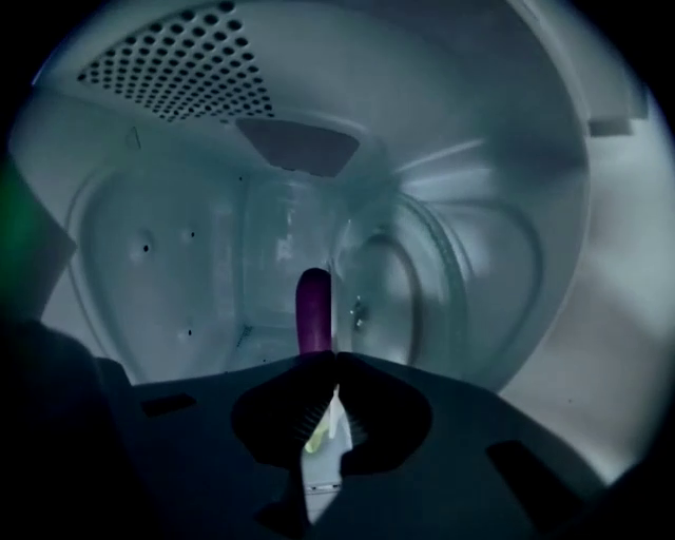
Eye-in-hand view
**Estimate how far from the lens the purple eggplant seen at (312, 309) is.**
I'd say 0.140 meters.

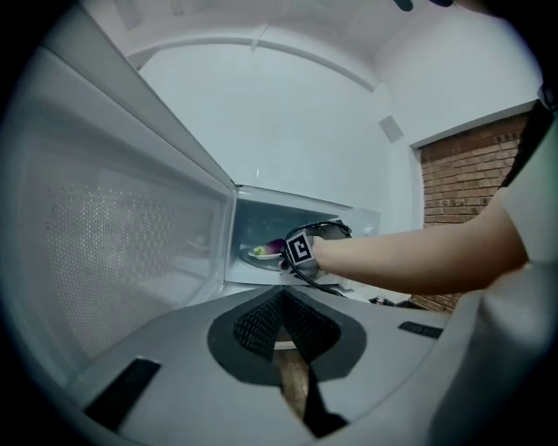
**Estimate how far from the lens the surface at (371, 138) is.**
I'd say 0.817 meters.

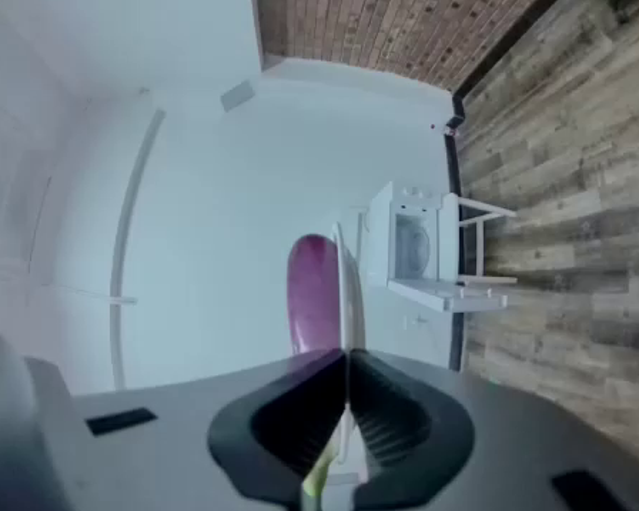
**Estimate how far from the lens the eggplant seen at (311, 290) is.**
I'd say 0.147 meters.

